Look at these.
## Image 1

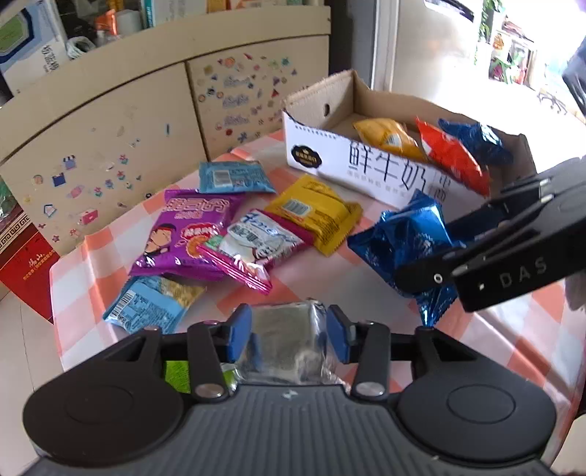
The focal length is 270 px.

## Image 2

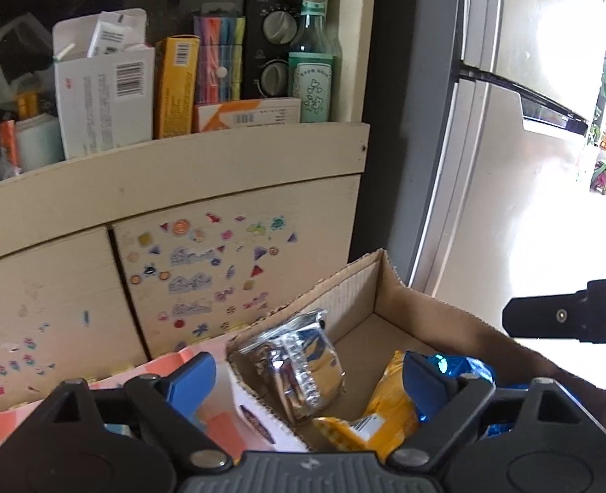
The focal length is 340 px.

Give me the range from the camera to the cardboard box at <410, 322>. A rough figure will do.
338 mm

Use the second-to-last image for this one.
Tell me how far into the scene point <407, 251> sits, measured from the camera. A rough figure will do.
159 mm

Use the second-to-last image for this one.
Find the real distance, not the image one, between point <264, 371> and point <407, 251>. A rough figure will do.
111 mm

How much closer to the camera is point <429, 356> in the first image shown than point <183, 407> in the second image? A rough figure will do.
31 mm

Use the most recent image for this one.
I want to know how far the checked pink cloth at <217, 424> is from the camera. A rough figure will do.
256 mm

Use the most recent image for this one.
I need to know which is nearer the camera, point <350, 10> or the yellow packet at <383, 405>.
The yellow packet at <383, 405>

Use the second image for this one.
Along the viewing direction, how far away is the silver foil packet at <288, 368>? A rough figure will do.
231 mm

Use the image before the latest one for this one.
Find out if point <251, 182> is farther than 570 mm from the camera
No

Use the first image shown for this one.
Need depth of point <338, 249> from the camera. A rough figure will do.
245 mm

